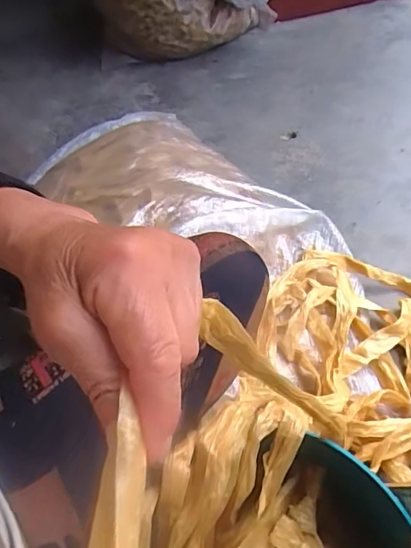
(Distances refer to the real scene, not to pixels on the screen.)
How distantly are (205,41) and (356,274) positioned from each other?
847mm

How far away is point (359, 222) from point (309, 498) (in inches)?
22.82

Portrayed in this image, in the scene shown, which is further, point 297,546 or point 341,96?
point 341,96

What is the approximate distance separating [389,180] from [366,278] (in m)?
0.270

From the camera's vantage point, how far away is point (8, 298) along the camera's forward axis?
0.892 ft

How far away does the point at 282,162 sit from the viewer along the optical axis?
1007 millimetres

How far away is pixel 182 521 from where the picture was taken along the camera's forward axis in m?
0.408

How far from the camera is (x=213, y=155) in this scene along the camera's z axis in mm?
916

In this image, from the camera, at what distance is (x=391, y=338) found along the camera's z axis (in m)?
0.688

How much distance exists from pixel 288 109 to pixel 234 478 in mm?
957

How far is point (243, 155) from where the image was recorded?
3.370 feet

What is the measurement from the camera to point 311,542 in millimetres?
435

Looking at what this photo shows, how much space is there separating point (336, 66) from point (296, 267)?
2.435 ft

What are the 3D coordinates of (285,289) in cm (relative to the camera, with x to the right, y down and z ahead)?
(12.2, 2.2, 70.0)

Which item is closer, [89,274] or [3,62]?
[89,274]

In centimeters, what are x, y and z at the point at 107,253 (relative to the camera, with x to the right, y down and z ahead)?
(-3.8, -0.8, 17.9)

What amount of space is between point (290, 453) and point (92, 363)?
29.0cm

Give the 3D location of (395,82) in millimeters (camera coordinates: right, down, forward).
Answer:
(512, -517, 1196)

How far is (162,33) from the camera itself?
4.068 ft

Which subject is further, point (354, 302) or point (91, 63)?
point (91, 63)

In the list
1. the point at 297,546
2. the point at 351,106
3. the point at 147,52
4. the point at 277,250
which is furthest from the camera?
the point at 147,52

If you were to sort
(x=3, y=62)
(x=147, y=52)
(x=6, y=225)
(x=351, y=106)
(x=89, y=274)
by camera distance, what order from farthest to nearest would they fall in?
(x=3, y=62)
(x=147, y=52)
(x=351, y=106)
(x=6, y=225)
(x=89, y=274)

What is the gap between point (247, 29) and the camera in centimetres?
133.1
